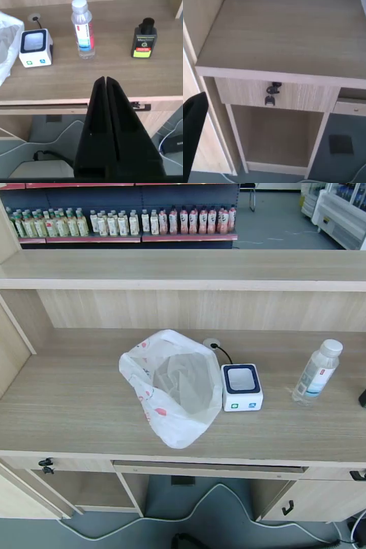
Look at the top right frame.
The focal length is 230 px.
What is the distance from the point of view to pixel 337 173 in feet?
3.509

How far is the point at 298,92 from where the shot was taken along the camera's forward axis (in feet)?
1.788

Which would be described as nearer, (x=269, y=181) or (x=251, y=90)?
(x=251, y=90)

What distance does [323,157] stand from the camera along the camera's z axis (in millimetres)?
1121

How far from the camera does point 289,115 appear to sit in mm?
1120

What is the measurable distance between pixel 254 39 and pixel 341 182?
2.688 feet

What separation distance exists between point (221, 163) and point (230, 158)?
0.049 meters

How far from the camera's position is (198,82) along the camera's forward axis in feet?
1.739

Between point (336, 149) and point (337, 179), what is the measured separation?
0.148 m

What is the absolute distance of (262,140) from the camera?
1027 mm

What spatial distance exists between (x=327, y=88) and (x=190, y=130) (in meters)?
0.450

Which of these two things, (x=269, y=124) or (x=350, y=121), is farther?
(x=350, y=121)

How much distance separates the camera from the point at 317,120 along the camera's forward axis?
0.754 meters

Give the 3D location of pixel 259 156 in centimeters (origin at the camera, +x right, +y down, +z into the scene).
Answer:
(-6.5, 28.5, 97.7)

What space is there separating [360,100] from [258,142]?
0.578 metres

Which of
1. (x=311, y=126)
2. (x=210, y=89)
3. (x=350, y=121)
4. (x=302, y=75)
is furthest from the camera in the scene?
(x=350, y=121)

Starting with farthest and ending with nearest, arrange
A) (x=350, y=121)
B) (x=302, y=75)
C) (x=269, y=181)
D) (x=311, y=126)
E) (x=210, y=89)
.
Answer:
(x=350, y=121)
(x=269, y=181)
(x=311, y=126)
(x=210, y=89)
(x=302, y=75)

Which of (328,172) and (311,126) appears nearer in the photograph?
(311,126)

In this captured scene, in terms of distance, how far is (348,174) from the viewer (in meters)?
1.065

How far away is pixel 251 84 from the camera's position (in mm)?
526

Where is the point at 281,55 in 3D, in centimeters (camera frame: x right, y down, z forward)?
(1.7, -7.9, 52.1)

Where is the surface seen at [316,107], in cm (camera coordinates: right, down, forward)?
(10.7, 4.2, 58.6)

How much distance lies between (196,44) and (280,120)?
0.684 m
